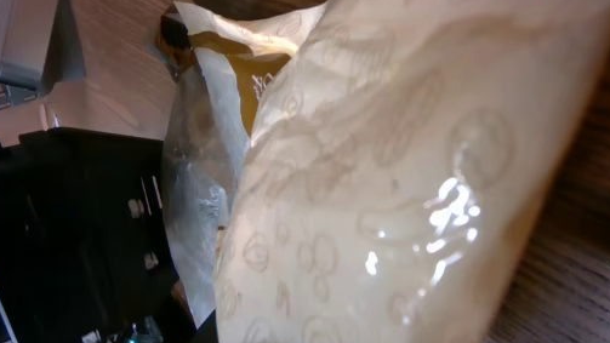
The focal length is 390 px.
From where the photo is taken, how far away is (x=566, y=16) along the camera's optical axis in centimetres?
6.7

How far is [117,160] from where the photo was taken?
0.439 ft

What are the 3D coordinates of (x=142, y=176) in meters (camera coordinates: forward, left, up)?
(0.141, 0.058, -0.002)

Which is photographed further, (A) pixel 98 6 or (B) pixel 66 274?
(A) pixel 98 6

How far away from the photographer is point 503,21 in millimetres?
72

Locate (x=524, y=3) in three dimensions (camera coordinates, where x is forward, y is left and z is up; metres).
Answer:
(0.070, -0.040, 0.031)

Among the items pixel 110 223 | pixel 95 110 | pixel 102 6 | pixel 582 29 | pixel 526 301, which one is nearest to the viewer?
pixel 582 29

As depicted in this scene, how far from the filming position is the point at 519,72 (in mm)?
69

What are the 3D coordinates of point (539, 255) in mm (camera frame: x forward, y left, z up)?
(97, -58, -21)

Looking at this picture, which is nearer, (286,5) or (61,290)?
(61,290)

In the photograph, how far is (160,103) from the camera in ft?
0.872

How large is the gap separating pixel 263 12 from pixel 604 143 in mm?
119

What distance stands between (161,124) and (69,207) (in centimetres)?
16.5

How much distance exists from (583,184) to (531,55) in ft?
0.113

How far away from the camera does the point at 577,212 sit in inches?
3.41

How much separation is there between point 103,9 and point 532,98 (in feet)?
1.050

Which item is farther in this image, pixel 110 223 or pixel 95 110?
pixel 95 110

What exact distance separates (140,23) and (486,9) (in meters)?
0.236

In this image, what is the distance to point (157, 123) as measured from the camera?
0.284 meters

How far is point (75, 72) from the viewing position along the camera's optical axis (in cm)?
40.6

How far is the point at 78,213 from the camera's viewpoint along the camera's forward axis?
12.2 centimetres

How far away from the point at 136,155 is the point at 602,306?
14.3 cm

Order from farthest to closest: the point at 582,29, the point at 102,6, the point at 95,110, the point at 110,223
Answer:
1. the point at 95,110
2. the point at 102,6
3. the point at 110,223
4. the point at 582,29
